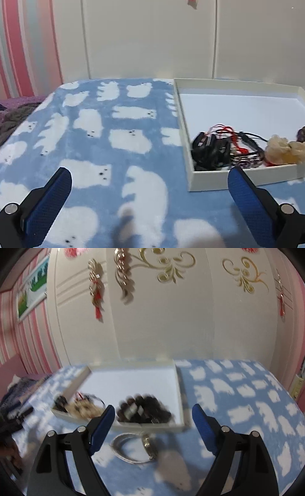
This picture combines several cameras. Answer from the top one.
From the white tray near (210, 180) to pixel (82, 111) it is 9.9 inches.
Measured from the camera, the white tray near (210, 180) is 7.2 inches away.
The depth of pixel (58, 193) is 3.5 inches.
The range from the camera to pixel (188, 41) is 16.4 inches.
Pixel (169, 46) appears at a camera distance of 16.7 inches.
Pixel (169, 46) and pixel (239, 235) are 15.9 inches apart.
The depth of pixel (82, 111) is 13.0 inches.
